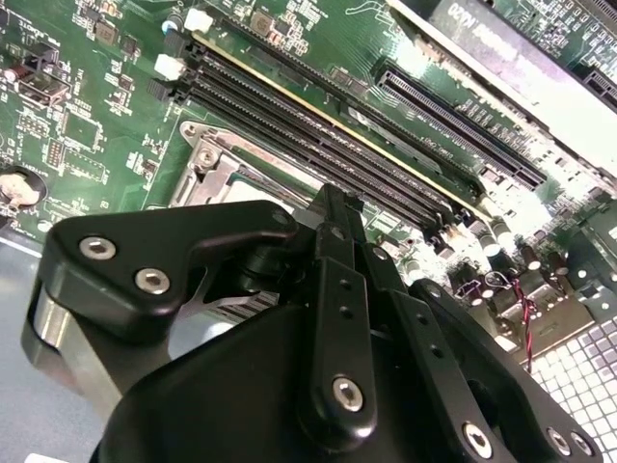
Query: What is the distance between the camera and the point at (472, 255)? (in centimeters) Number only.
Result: 21.0
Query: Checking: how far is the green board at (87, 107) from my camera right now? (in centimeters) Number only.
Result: 17.4
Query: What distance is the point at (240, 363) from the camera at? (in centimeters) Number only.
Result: 6.8
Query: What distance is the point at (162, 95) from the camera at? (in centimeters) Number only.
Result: 14.8
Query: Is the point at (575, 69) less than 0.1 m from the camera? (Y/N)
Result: N
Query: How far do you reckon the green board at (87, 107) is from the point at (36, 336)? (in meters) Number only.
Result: 0.133
